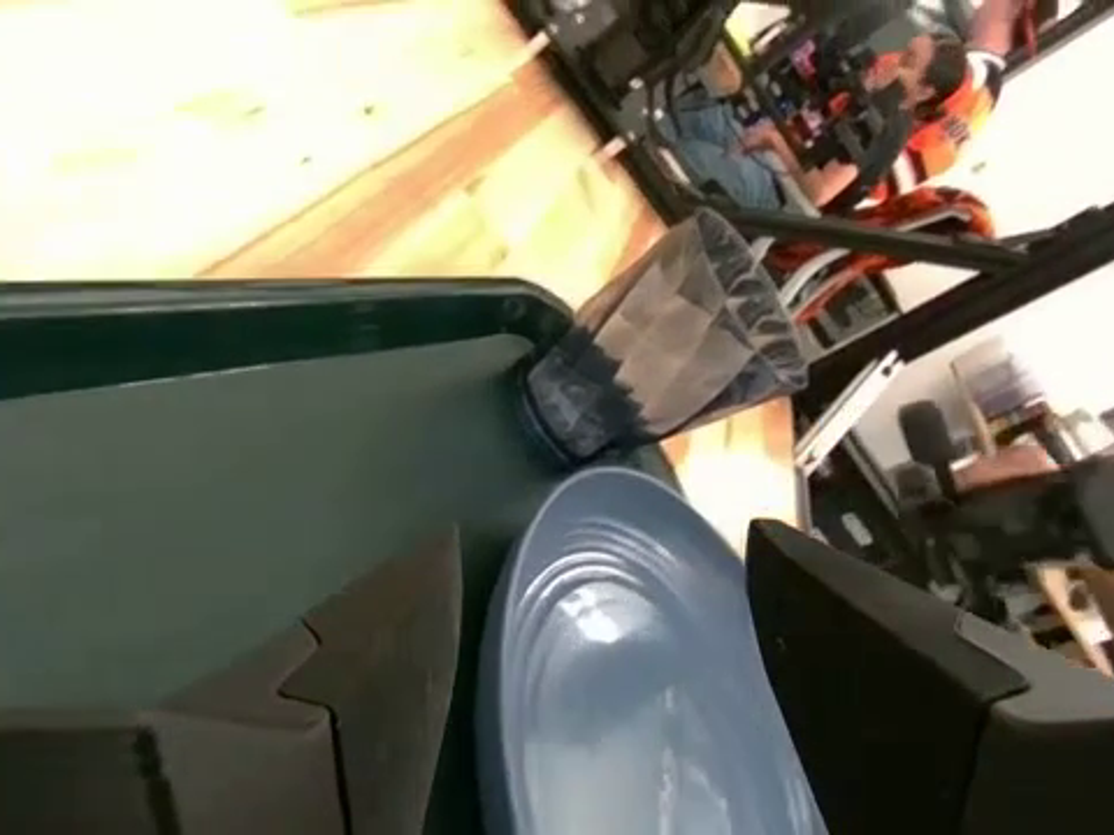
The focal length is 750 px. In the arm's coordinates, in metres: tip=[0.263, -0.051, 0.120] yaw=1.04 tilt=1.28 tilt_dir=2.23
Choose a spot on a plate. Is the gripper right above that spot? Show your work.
Plate: pixel (632, 673)
Where the gripper would land: (134, 761)
Gap right in the picture: about 0.192 m
Gap up in the picture: about 0.084 m
Picture right, in the arm's axes = (cos(yaw), sin(yaw)) = (cos(1.04), sin(1.04)) = (0.506, 0.862)
Picture up, in the arm's axes = (-sin(yaw), cos(yaw)) = (-0.862, 0.506)
Move = gap right * picture right + gap up * picture up = 0.192 * (0.506, 0.862) + 0.084 * (-0.862, 0.506) = (0.025, 0.208) m
New position = tip + move = (0.263, -0.051) + (0.025, 0.208) = (0.288, 0.157) m
Distance to move = sqrt(0.025^2 + 0.208^2) = 0.209 m
Lined up (within 0.02 m)? 0.209 >= 0.02, so no
